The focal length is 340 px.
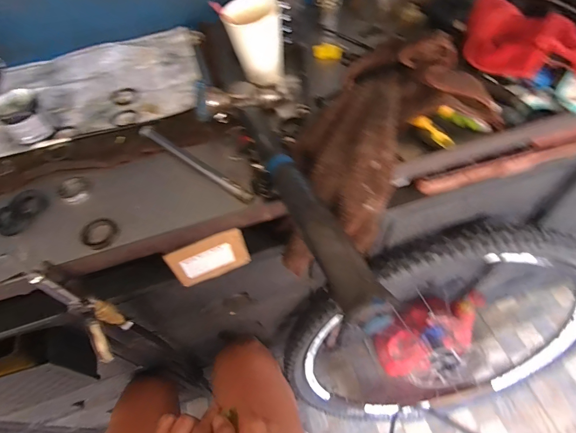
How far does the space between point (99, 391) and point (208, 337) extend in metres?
0.279

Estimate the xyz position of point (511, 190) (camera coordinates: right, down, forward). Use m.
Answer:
(0.370, -0.042, 0.559)

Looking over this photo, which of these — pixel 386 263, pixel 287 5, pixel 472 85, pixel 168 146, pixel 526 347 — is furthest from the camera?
pixel 526 347

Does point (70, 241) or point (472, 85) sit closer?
point (70, 241)

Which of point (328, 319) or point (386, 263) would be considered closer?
point (386, 263)

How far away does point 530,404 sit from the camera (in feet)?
3.237

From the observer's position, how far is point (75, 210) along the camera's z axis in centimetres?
37.3

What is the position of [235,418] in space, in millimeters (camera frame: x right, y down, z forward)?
(-63, 242, 401)

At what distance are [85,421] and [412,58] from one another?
43.18 inches

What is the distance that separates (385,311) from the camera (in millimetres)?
244

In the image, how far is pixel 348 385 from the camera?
1112 millimetres

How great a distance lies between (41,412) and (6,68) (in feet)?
2.258

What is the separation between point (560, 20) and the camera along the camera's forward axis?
40.4 centimetres

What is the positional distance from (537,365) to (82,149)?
1108 millimetres

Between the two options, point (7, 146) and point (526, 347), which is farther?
point (526, 347)

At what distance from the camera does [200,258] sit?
0.400 metres

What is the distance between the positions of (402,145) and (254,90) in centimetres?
19.9

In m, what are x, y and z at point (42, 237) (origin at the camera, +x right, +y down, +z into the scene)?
(-0.261, 0.022, 0.353)

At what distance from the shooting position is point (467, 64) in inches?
17.58

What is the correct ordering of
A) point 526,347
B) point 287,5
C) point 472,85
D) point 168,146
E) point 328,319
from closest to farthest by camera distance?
1. point 472,85
2. point 168,146
3. point 287,5
4. point 328,319
5. point 526,347

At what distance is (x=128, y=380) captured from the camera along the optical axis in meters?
0.697

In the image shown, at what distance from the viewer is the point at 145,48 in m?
0.554

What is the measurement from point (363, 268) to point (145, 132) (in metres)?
0.332
